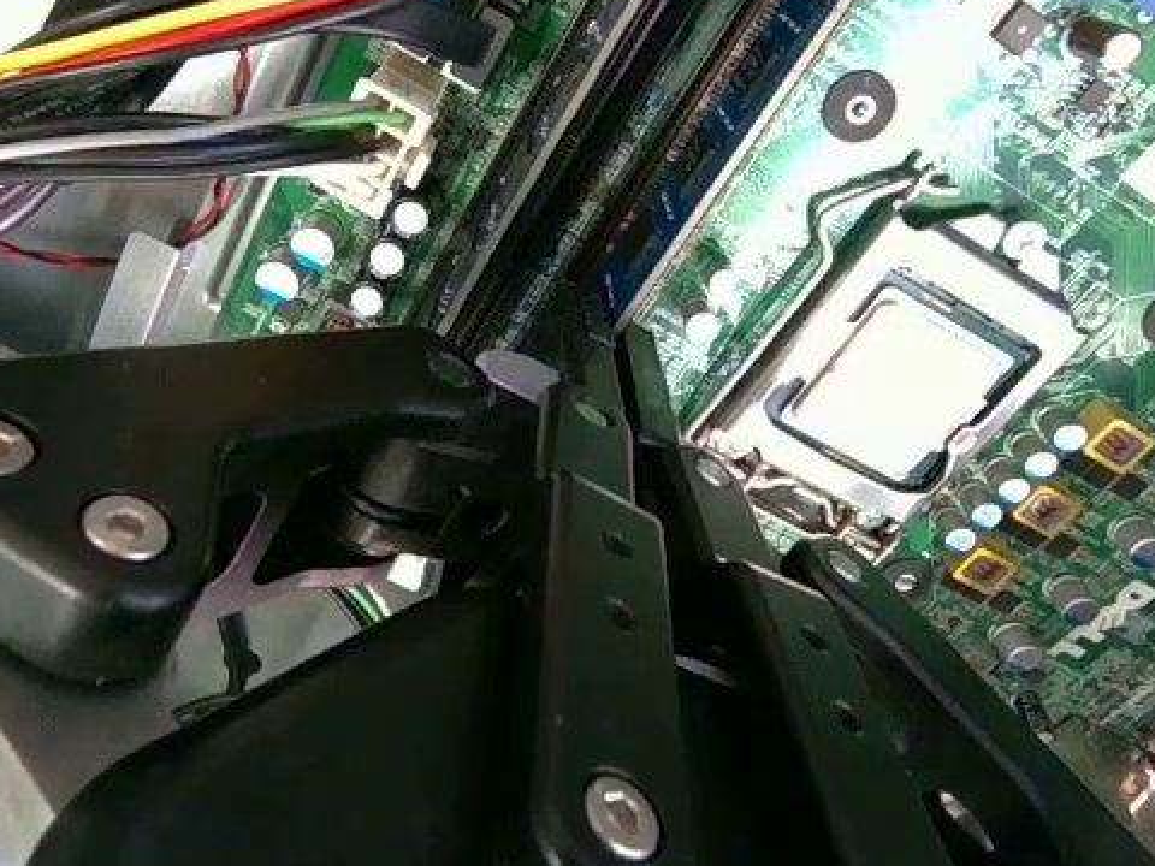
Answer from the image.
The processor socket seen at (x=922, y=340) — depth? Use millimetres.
approx. 174 mm

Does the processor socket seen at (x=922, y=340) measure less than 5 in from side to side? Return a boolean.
true

